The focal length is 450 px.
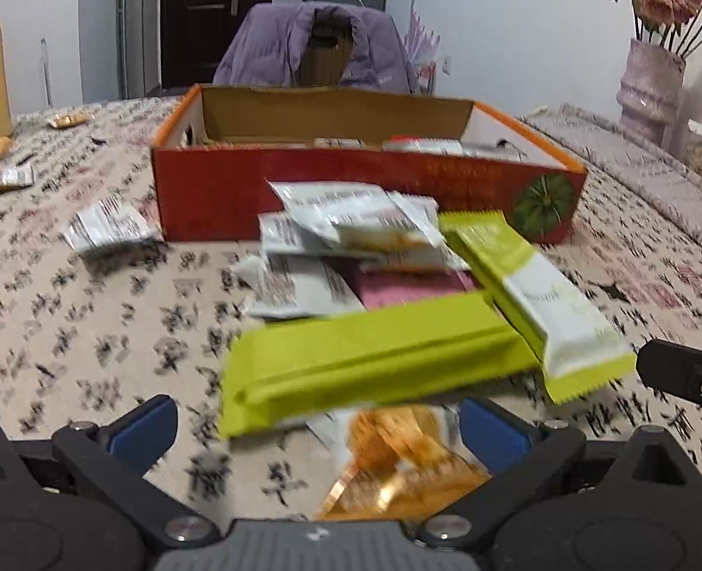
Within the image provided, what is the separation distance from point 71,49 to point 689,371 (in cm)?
299.9

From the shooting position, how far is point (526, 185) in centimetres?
31.1

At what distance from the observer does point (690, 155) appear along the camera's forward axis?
61.0cm

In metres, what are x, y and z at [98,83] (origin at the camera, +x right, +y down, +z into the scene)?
(-1.718, -1.409, 2.490)

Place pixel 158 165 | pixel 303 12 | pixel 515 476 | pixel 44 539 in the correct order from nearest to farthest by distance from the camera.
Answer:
pixel 44 539, pixel 515 476, pixel 158 165, pixel 303 12

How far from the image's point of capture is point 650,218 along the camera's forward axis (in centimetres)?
45.9

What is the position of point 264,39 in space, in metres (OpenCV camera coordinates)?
(-0.239, -0.709, 1.127)

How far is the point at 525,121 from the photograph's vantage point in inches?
31.27

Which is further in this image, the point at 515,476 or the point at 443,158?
the point at 443,158

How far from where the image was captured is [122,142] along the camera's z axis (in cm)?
46.6

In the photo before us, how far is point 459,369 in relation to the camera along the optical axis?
190 mm

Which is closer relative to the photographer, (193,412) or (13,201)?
(193,412)

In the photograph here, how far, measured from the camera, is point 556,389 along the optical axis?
0.175 metres

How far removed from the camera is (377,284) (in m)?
0.238

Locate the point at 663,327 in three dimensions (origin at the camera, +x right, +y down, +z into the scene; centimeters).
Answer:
(23.4, 3.0, 27.3)

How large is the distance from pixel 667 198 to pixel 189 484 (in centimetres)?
66.9

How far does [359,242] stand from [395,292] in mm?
34

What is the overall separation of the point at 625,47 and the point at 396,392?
113.8 centimetres

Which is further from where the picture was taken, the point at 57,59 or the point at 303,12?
the point at 57,59

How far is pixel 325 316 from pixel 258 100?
33.7cm

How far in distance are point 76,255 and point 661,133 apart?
96.0 cm

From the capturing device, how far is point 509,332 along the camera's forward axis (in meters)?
0.193

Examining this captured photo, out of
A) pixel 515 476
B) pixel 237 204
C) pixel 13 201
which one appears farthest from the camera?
pixel 13 201
